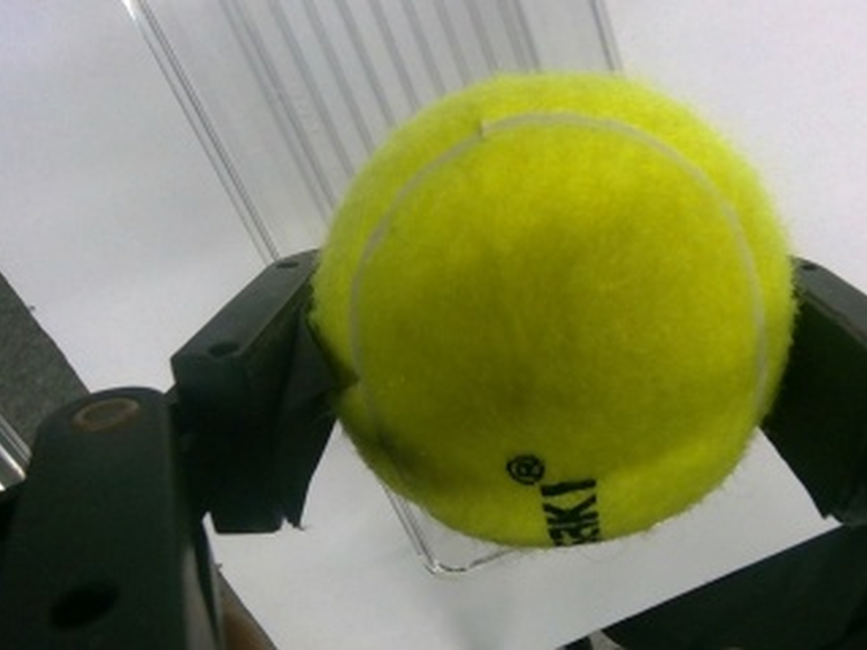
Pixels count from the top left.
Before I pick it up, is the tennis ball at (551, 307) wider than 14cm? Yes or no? no
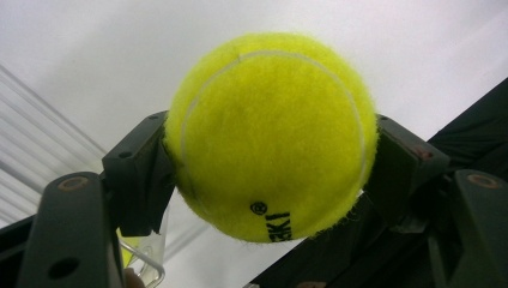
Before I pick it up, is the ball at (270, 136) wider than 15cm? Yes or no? no
